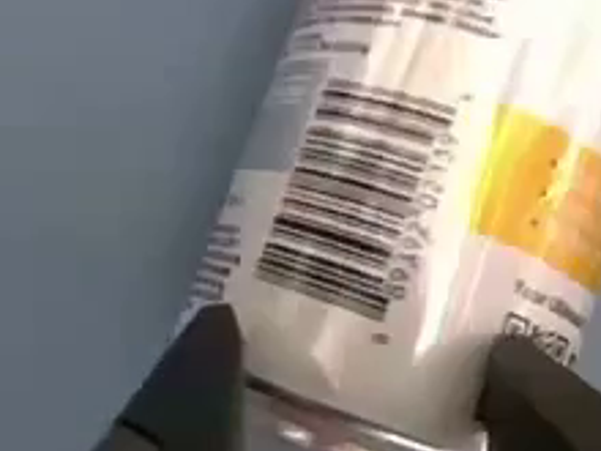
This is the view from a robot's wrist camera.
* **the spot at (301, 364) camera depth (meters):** 0.10
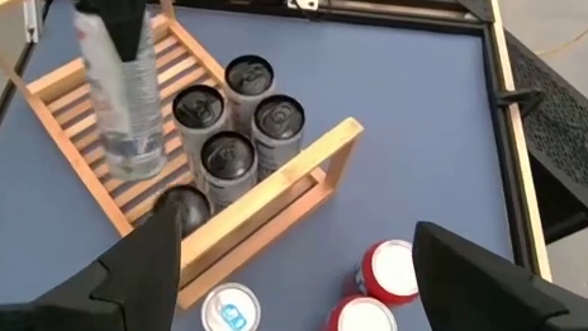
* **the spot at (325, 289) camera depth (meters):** 0.50
